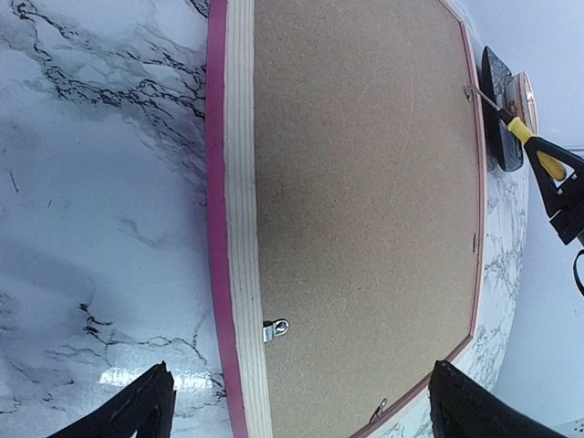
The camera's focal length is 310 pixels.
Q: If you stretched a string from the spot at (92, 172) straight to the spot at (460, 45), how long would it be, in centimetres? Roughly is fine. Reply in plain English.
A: They're about 39 centimetres apart.
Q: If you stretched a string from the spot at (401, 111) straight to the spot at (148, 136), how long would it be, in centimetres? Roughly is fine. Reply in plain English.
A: They're about 17 centimetres apart.
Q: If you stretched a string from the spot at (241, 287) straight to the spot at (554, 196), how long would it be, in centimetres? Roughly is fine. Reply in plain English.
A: They're about 29 centimetres apart.
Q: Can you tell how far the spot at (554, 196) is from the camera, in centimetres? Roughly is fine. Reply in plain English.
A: 22 centimetres from the camera.
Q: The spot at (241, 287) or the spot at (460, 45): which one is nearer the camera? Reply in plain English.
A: The spot at (241, 287) is nearer the lens.
